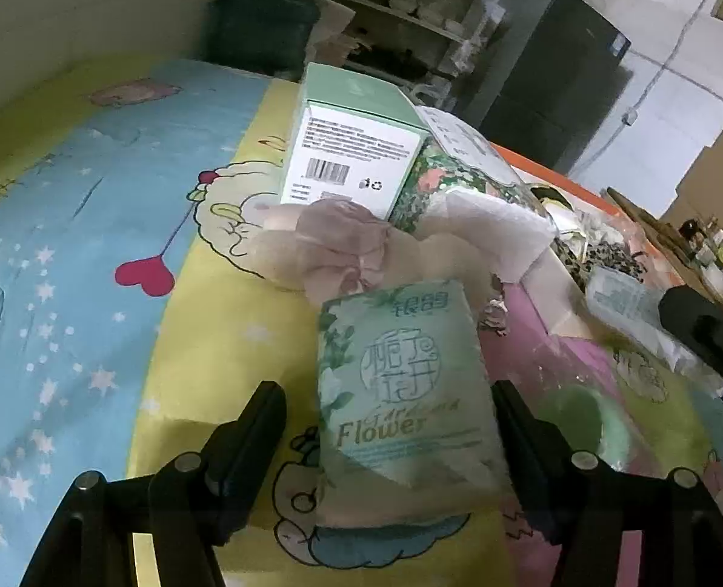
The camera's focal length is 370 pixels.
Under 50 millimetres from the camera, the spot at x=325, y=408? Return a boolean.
False
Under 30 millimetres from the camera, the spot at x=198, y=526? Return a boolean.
False
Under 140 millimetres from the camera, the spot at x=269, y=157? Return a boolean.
False
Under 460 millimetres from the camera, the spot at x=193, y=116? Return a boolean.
True
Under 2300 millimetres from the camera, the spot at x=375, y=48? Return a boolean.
True
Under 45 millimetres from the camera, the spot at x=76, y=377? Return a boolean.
False
